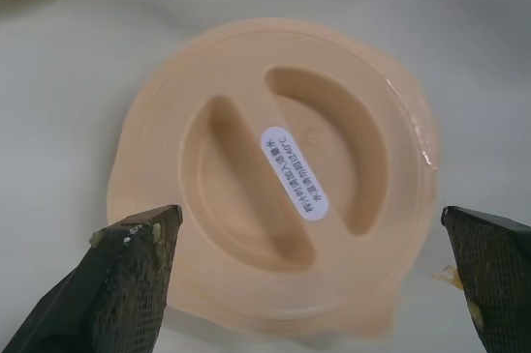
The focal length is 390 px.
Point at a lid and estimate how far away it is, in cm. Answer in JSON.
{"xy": [278, 169], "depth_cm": 14.0}
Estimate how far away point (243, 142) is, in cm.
14.3
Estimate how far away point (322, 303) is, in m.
0.14
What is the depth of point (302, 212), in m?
0.14
